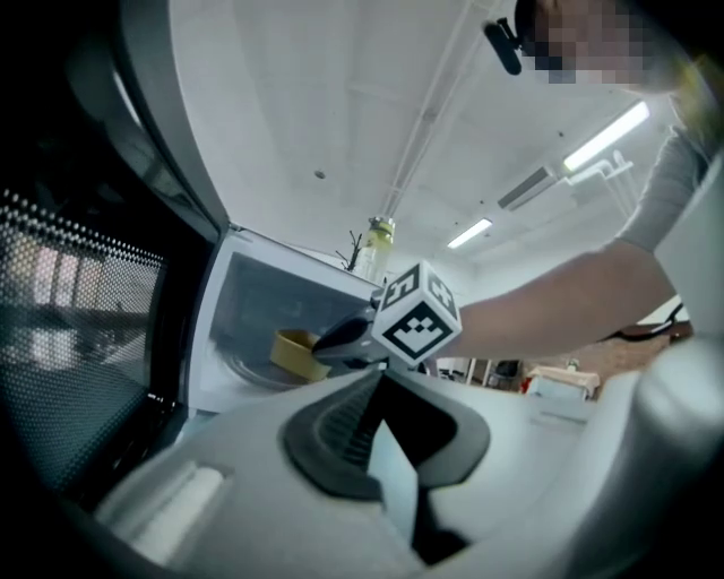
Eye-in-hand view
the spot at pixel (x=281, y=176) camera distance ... 141.9 inches
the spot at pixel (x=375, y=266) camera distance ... 14.4 inches
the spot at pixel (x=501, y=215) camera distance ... 103.9 inches
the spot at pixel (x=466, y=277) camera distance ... 178.4 inches
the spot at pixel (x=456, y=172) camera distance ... 94.3 inches
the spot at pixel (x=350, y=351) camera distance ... 8.2 inches
